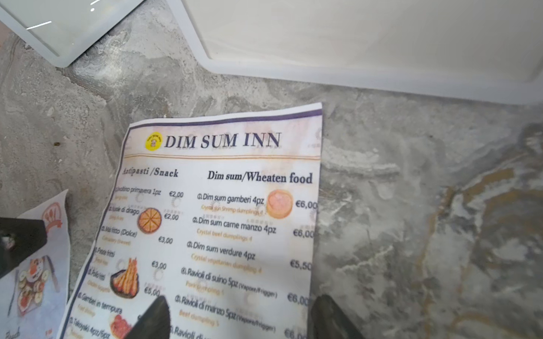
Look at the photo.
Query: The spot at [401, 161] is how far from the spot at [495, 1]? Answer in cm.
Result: 5.7 centimeters
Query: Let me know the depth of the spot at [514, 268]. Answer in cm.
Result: 9.2 centimeters
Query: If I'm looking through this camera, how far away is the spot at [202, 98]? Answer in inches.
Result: 6.5 inches
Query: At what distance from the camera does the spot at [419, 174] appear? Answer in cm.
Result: 10.9 centimeters
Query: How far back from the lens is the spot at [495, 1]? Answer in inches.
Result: 3.6 inches
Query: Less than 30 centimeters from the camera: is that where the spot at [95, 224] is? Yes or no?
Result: Yes
